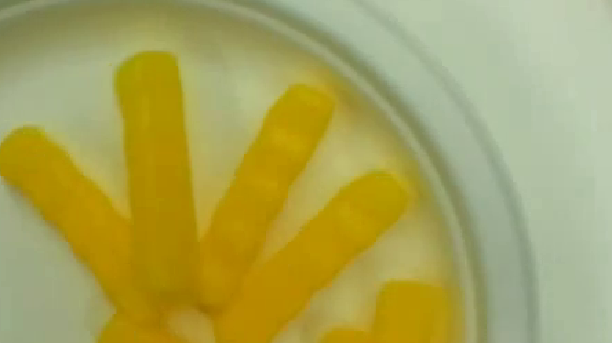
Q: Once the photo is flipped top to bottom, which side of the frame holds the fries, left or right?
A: Left
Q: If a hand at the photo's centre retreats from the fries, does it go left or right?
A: Right
